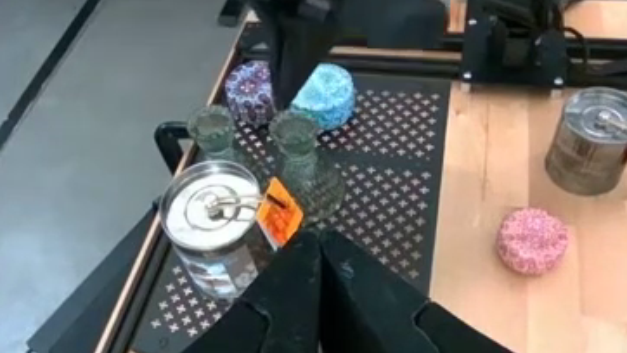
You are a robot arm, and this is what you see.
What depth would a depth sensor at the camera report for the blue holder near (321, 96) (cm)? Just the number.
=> 52.3
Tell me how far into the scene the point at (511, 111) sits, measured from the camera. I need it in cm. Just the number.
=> 71.8
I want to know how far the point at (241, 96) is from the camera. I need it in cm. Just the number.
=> 53.3
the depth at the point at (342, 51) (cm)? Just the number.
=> 79.9
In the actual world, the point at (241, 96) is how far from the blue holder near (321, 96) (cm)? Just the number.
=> 7.7
